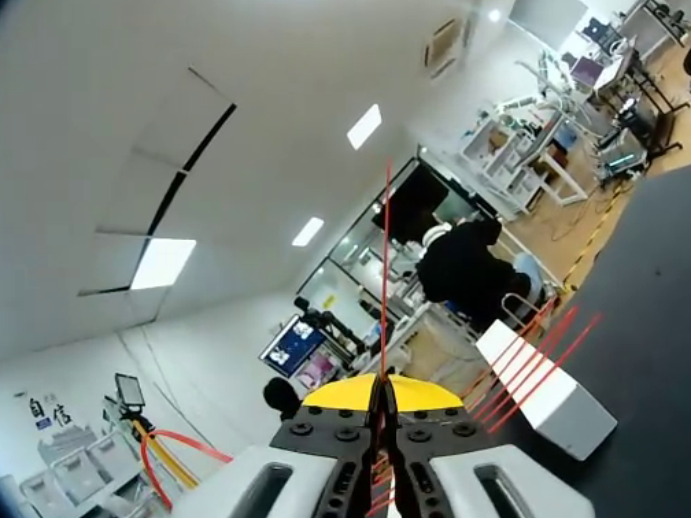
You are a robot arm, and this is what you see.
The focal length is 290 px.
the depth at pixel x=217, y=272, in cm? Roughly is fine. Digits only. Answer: 344
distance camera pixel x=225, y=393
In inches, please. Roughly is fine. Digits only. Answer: 108
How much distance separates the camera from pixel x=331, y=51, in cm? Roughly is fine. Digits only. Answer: 200
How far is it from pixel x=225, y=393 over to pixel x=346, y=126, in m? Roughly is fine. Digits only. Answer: 3.41
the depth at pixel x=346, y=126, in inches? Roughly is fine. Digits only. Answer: 130
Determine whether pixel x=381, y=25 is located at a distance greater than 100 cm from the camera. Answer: yes
